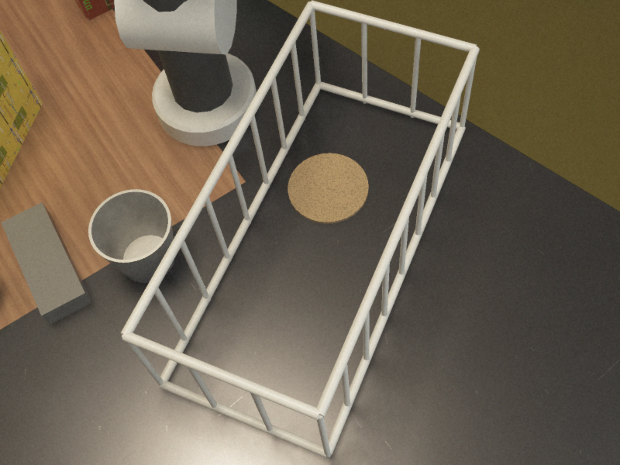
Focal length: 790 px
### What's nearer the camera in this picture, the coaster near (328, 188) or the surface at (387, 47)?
That's the coaster near (328, 188).

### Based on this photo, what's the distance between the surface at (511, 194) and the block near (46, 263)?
roughly 510 millimeters

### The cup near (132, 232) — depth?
Somewhere near 862 millimeters.

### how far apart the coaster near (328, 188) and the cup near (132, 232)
221 millimeters

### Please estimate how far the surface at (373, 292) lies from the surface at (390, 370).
Around 145 millimeters, point to point.

